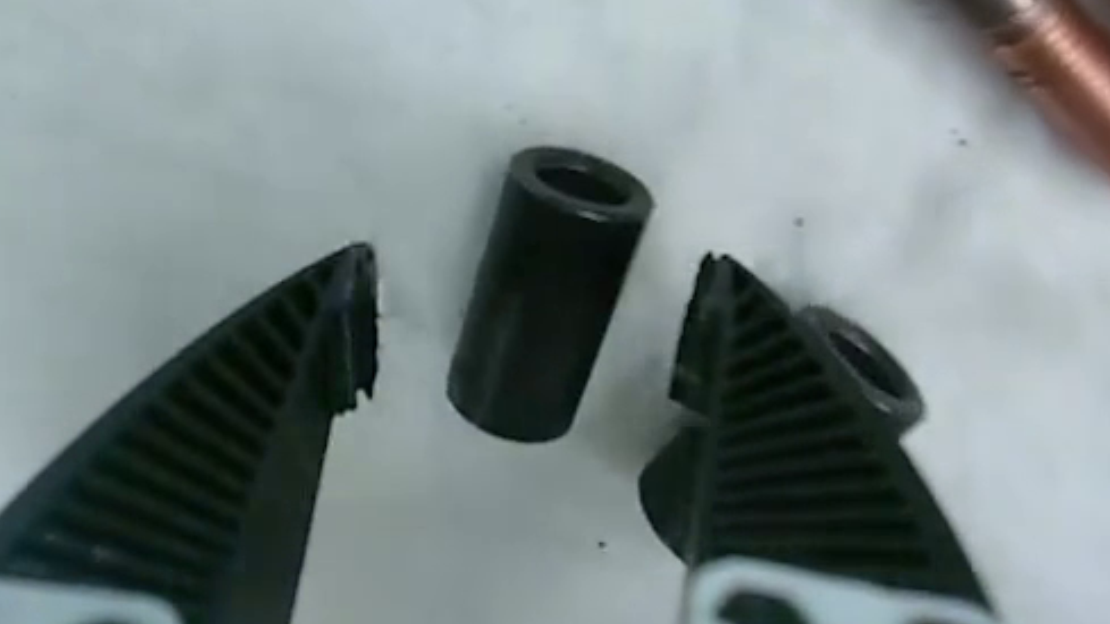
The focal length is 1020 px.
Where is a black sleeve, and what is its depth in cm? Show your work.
Position in the image: (545, 291)
Edges: (490, 432), (591, 155)
Size in the image = sqrt((591 - 490)^2 + (432 - 155)^2) = 295 px
Physical size ≈ 4.3 cm
Distance from the camera = focal length * physical size / size in the image = 1020 * 4.3 / 295 = 14.9 cm
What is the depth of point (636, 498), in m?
0.167
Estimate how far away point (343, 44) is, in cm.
15.2
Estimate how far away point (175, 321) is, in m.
0.172
